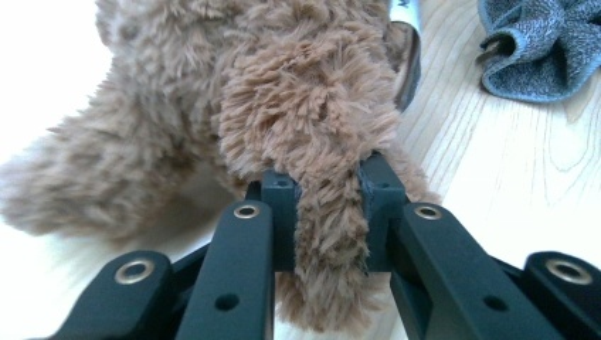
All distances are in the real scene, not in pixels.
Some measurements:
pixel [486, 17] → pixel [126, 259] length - 11.9 inches.
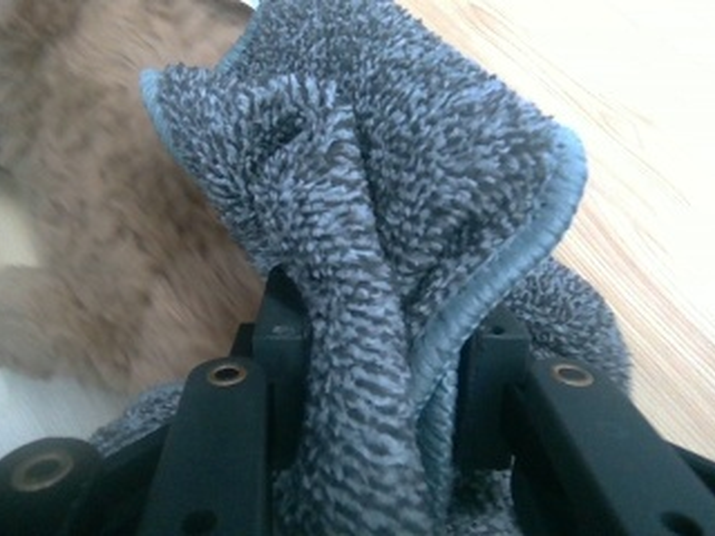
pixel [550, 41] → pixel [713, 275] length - 7.2 inches.
